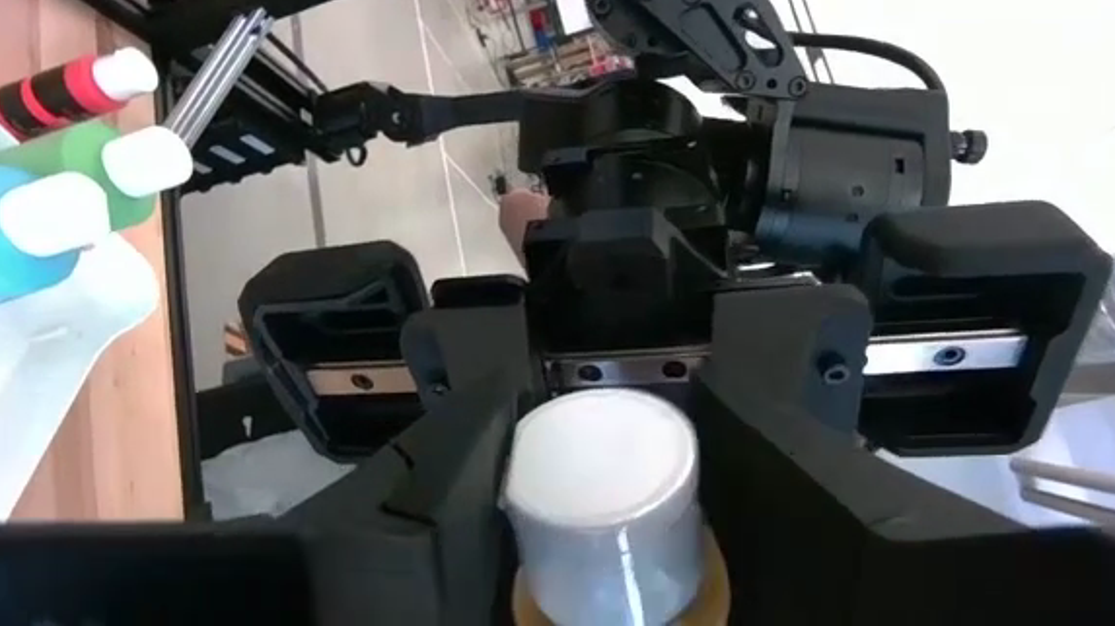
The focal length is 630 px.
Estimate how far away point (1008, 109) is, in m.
3.126
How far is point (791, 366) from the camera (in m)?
0.109
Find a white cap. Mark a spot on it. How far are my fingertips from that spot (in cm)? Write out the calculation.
Where the fingertips would meet: pixel (604, 392), depth ≈ 11.0 cm
White cap: pixel (49, 210), depth ≈ 22.8 cm
Forward = object depth − fingertip depth = 22.8 − 11.0 = 11.8 cm
Right of the fingertips ≈ -19.2 cm
Down from the fingertips ≈ -4.5 cm
Distance = √(forward² + right² + down²) = √(11.8² + (-19.2)² + (-4.5)²) = 23.0 cm
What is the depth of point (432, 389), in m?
0.131
